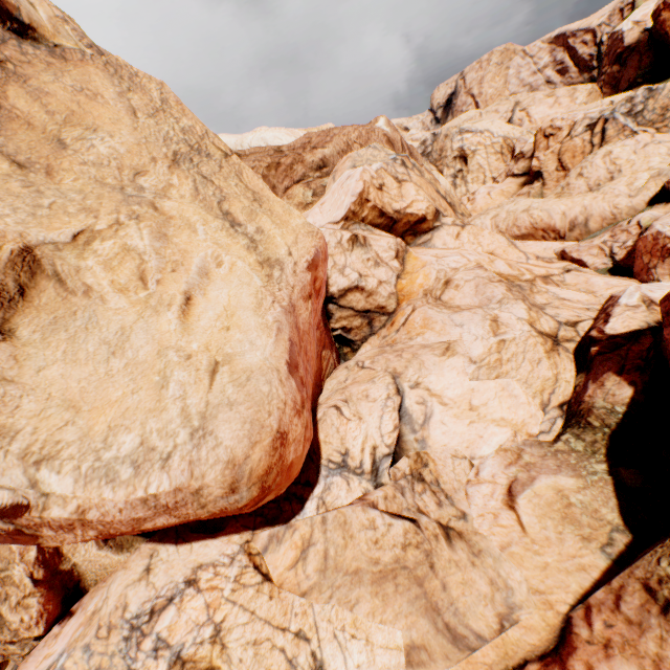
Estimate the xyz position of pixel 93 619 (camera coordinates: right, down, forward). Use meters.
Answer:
(-4.53, 5.34, 6.29)

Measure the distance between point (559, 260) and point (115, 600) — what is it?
18268 millimetres

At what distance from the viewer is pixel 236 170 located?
9844mm

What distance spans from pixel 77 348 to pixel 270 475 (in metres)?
3.45

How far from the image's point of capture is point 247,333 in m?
6.04

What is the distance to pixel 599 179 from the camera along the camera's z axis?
1602 centimetres

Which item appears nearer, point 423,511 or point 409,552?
point 409,552

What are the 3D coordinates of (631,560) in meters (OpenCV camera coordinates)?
(5.74, 4.36, 6.48)

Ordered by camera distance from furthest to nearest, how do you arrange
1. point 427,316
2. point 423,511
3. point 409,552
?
point 427,316, point 423,511, point 409,552

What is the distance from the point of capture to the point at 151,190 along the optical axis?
27.3 feet

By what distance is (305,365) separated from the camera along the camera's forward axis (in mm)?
7957

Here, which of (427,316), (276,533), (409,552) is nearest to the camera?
(409,552)

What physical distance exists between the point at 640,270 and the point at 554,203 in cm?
549

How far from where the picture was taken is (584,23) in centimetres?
7062

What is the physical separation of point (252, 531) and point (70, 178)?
8839 mm

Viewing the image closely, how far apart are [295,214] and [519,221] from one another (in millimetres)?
12206

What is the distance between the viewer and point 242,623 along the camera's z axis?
6430mm

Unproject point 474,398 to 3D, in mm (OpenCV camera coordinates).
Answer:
(3999, 1812, 9586)

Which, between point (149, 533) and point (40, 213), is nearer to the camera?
point (40, 213)

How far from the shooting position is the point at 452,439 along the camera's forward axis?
9.43m

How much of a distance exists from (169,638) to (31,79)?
13879mm

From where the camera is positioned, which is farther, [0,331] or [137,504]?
[0,331]

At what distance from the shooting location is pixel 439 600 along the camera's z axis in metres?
6.92
